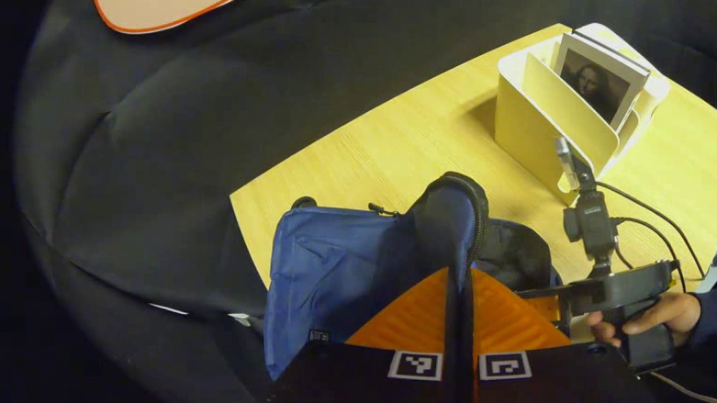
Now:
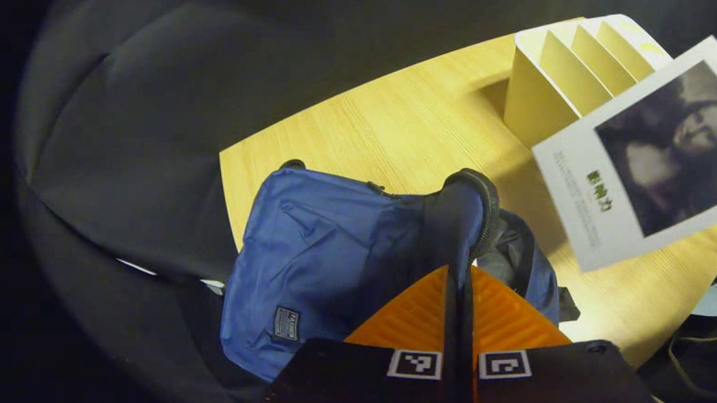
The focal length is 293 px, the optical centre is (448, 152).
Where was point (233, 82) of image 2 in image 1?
[236, 128]
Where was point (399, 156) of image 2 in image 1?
[402, 184]
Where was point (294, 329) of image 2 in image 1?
hidden
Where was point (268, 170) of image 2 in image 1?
[281, 209]
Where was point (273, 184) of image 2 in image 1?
[287, 222]
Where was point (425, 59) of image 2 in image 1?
[413, 86]
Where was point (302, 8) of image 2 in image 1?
[293, 53]
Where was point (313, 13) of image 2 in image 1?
[304, 56]
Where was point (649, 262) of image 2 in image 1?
[647, 258]
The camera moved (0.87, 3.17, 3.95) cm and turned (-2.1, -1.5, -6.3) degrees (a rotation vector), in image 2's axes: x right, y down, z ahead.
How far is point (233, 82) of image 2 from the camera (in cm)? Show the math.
In image 1: (236, 128)
Lens distortion: too large to triangulate
Depth by eye ≈ 39.7 cm
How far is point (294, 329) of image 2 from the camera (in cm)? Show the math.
In image 1: hidden, so can't triangulate
Depth by eye ≈ 24.9 cm
